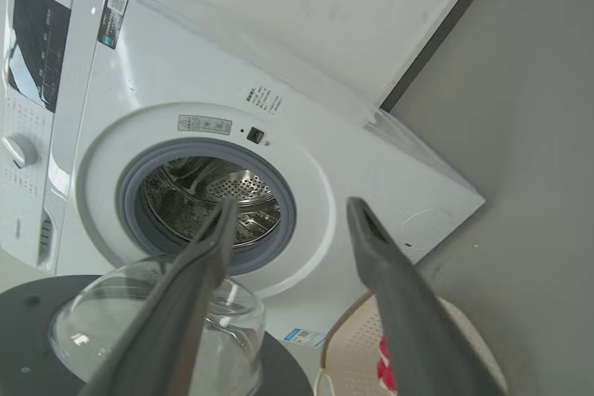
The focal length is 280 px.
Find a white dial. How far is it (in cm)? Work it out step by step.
Position in the image: (17, 144)
Endpoints: (12, 134), (30, 164)
Span in pixels = sqrt((30 - 12)**2 + (164 - 134)**2) = 35 px
Physical span ~ 5.3 cm
Depth = focal length * physical span / span in pixels = 280 * 5.3 / 35 = 42.4 cm
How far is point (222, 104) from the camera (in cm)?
40.5
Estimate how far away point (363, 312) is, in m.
0.583
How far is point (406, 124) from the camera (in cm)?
90.3
